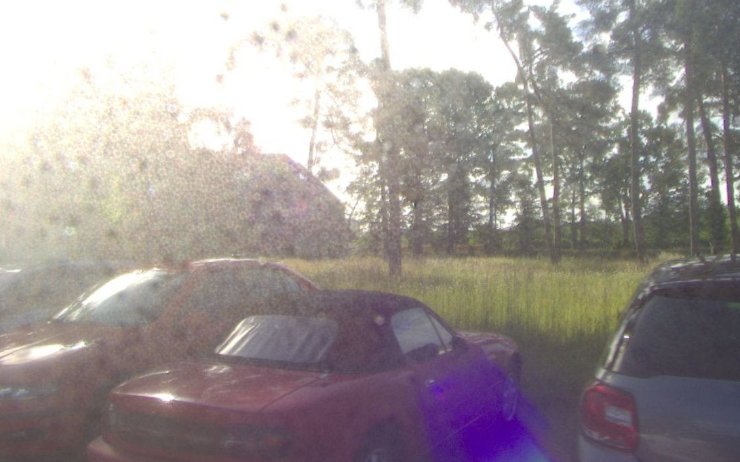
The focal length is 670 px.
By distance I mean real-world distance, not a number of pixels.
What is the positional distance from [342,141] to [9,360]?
182 feet

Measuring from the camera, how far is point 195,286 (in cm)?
583

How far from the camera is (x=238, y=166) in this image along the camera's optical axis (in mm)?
15705

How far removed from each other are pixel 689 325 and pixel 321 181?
55563 millimetres

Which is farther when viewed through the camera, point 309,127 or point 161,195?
point 309,127

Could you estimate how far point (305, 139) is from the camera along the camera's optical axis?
60.3m

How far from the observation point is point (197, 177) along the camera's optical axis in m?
16.8

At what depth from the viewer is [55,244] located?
66.5 m

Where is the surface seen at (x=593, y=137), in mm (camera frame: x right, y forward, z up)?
(18125, 54836, 7312)

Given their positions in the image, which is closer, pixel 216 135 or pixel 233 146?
pixel 216 135

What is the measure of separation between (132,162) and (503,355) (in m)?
10.6

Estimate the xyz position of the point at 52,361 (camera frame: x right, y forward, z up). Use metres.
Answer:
(-2.22, 4.58, -0.88)

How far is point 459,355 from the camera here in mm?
4496

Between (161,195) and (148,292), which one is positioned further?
(161,195)

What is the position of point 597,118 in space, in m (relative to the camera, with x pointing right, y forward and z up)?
(18.19, 54.00, 8.61)

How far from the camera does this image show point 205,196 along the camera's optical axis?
16.9m

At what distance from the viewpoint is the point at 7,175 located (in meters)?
35.5

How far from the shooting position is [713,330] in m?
2.81

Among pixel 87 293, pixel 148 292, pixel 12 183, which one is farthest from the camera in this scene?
pixel 12 183

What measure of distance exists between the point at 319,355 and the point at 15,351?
87.7 inches

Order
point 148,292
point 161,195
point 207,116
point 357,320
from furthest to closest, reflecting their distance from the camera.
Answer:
point 161,195
point 207,116
point 148,292
point 357,320

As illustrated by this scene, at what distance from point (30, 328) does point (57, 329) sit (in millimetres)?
363

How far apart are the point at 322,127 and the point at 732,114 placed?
3284cm
